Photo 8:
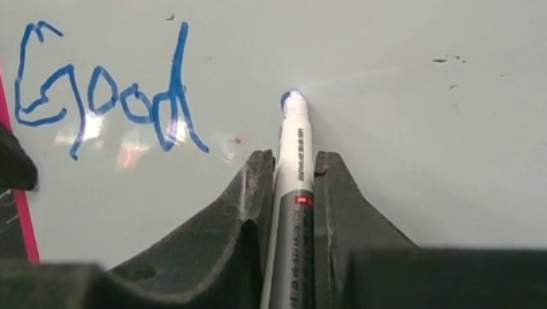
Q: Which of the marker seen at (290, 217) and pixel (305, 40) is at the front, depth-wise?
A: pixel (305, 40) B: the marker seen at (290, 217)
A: B
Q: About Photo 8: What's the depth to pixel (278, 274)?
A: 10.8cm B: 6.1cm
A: A
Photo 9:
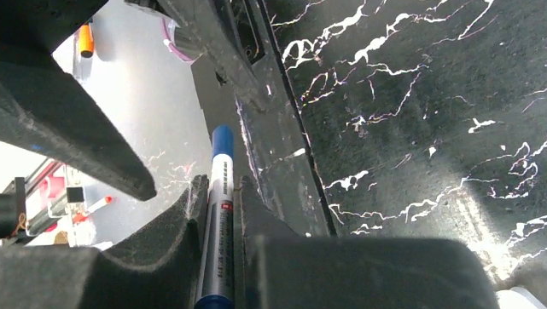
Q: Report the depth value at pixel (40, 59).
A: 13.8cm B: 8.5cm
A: A
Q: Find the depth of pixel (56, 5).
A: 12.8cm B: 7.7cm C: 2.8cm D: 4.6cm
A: A
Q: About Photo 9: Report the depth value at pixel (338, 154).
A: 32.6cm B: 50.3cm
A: A
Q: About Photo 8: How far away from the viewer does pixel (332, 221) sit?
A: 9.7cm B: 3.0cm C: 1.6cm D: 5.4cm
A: A
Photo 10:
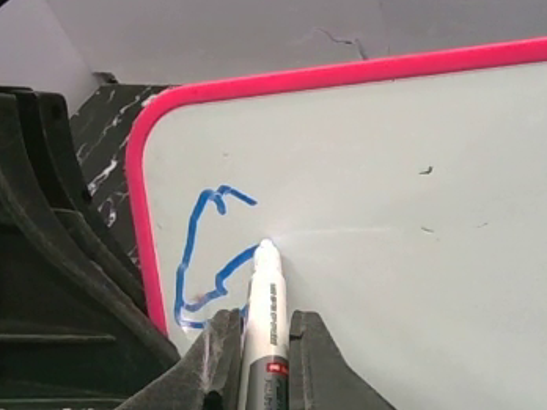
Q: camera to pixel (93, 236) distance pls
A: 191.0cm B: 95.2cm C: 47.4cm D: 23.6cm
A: D
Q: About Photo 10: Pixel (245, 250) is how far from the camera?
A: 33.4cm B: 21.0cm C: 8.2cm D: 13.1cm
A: B
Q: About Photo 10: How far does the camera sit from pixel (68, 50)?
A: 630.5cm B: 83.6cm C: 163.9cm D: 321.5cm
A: B
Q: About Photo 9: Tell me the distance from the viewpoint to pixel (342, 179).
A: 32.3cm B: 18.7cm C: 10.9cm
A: A
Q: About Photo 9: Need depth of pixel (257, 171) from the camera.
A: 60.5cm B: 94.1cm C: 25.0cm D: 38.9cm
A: D
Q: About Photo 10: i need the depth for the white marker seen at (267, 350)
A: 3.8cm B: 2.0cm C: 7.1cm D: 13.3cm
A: D
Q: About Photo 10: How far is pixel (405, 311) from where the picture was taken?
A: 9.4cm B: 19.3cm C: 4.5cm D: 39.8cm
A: B
